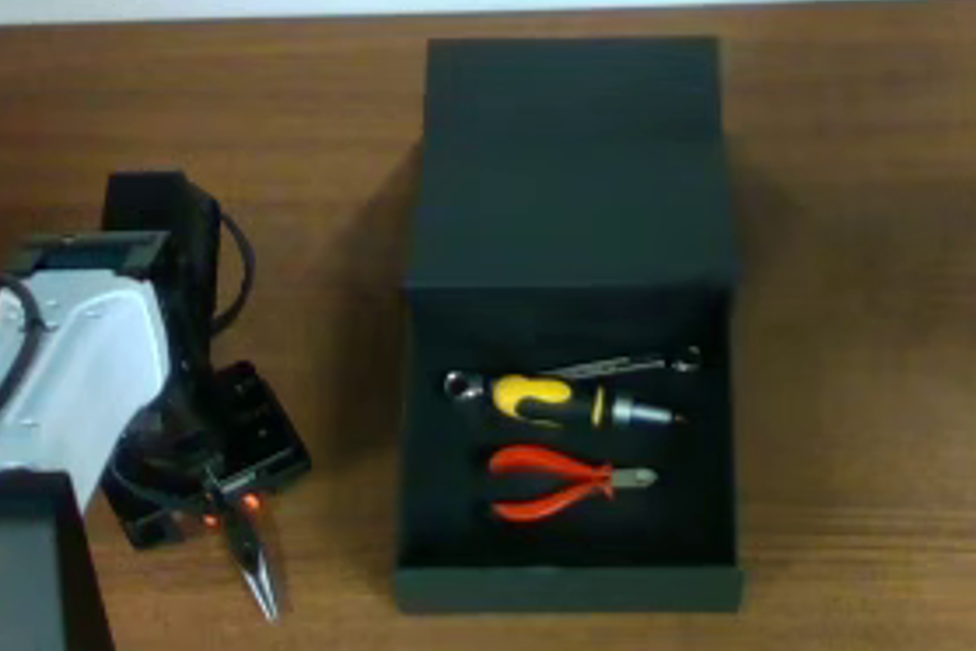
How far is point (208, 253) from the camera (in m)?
0.822
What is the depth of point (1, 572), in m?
0.523
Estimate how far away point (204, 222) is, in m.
0.825
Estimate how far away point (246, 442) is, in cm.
87.8
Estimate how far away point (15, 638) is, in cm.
52.5
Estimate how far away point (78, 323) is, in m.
0.647
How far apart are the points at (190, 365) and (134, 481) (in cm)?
11.7
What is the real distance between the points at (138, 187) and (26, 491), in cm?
31.6
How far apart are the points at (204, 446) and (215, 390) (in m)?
0.034
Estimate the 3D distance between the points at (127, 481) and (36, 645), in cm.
35.5
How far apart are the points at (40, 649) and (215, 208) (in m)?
0.372
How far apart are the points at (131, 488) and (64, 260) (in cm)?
19.6
